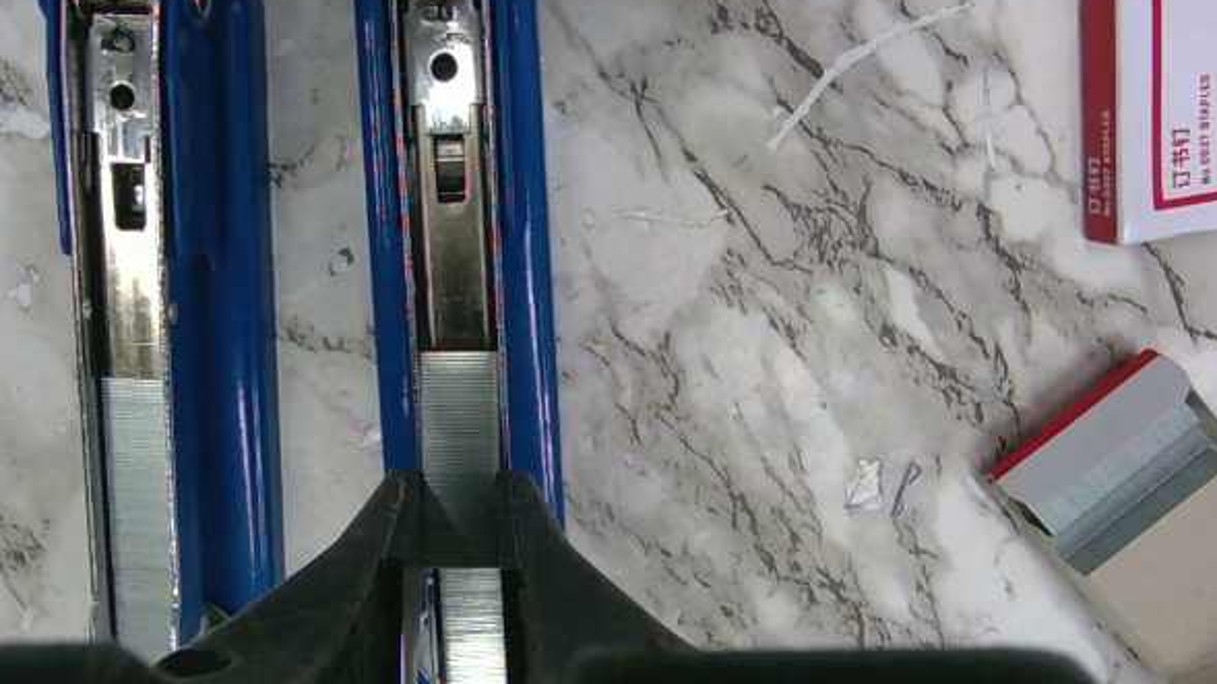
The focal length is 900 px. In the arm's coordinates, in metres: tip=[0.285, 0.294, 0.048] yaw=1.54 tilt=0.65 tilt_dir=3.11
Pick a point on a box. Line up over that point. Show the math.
Box: at (1187, 550)
Spot straight below the gripper: (469, 486)
Error right in the picture ≈ 0.148 m
Error up in the picture ≈ -0.026 m
Picture right, in the arm's axes = (cos(yaw), sin(yaw)) = (cos(1.54), sin(1.54)) = (0.031, 1.000)
Picture up, in the arm's axes = (-sin(yaw), cos(yaw)) = (-1.000, 0.031)
Move = error right × picture right + error up × picture up = 0.148 × (0.031, 1.000) + (-0.026) × (-1.000, 0.031) = (0.031, 0.147) m
Goal = tip + move = (0.285, 0.294) + (0.031, 0.147) = (0.316, 0.441) m
Length of the move = √(0.031² + 0.147²) = 0.150 m
Lined up before moving (within 0.02 m)? 0.150 ≥ 0.02, so no
